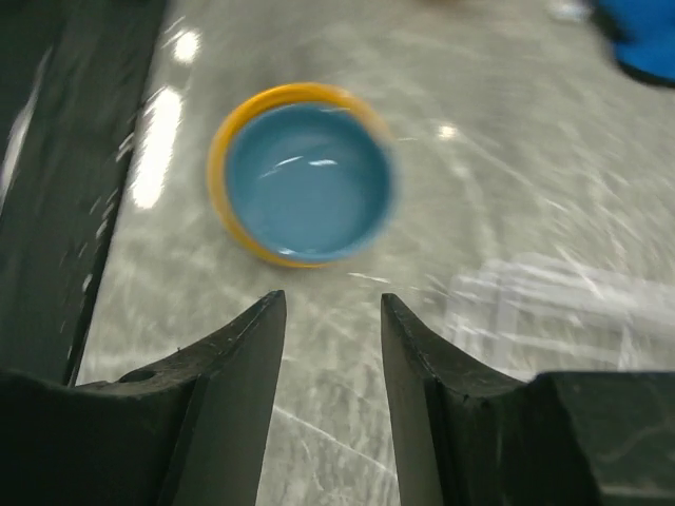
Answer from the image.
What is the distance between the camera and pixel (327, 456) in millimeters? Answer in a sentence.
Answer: It's roughly 334 mm from the lens.
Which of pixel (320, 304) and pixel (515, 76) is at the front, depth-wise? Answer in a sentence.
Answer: Pixel (320, 304) is in front.
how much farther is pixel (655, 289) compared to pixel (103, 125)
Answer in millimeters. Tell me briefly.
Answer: by 146 mm
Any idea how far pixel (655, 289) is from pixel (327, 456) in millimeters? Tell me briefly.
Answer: ~384 mm
